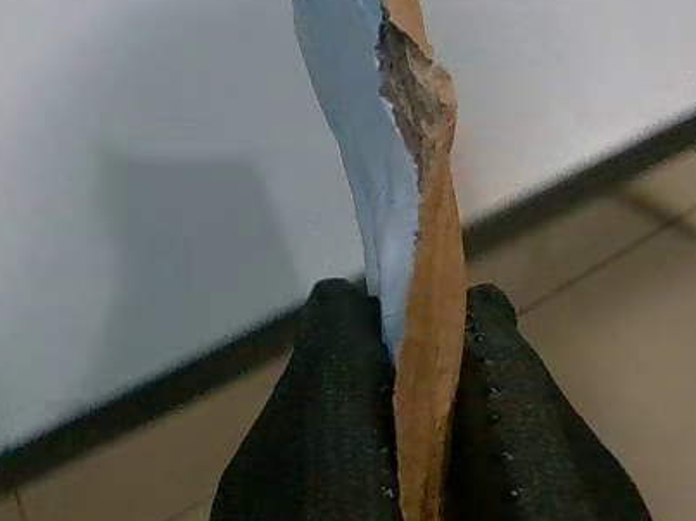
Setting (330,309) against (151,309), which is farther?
(151,309)

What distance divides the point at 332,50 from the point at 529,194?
7.6 centimetres

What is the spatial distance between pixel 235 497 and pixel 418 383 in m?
0.020

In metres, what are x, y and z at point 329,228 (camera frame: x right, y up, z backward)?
(-0.004, 0.007, -0.157)

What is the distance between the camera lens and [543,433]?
0.063 meters

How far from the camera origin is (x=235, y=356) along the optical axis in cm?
14.8

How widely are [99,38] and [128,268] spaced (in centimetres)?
9.3

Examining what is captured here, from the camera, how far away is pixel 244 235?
0.159 meters

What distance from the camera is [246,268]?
0.504 feet

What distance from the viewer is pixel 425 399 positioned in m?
0.067

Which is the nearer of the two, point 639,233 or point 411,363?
point 411,363

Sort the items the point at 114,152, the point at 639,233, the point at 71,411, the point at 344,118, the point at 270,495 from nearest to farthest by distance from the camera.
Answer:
the point at 270,495
the point at 344,118
the point at 71,411
the point at 114,152
the point at 639,233

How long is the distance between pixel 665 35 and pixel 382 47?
133mm

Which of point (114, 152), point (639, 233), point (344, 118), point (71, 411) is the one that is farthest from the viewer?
point (639, 233)

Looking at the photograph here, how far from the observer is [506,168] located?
165mm

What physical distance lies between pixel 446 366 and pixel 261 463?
0.79 inches

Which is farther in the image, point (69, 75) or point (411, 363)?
point (69, 75)

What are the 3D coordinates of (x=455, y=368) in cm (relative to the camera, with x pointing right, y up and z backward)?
(1.1, -1.1, -7.0)

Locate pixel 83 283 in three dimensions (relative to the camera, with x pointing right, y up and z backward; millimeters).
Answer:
(-59, -5, -156)

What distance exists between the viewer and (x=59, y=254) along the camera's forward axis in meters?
0.161

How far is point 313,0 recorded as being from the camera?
0.353ft

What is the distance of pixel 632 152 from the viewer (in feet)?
0.558

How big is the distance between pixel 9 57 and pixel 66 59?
0.020 meters
